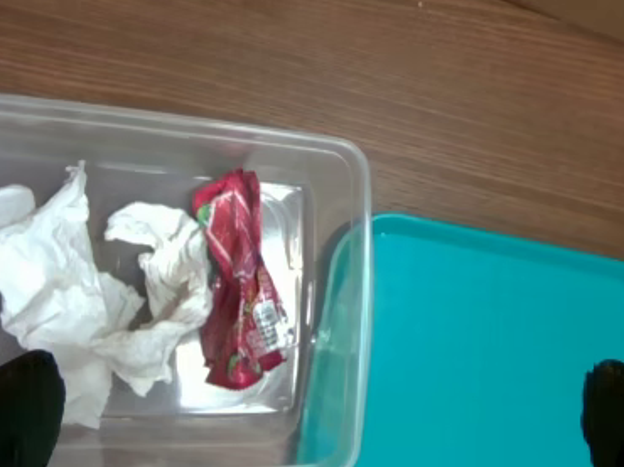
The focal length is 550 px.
How far forward along the gripper's pointing direction does the red wrapper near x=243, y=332 sit relative to the gripper's fingertips? Tell me briefly.
Looks like 0.198m.
how far left-right is the red wrapper relative to the hand
Tell me briefly.
0.052m left.
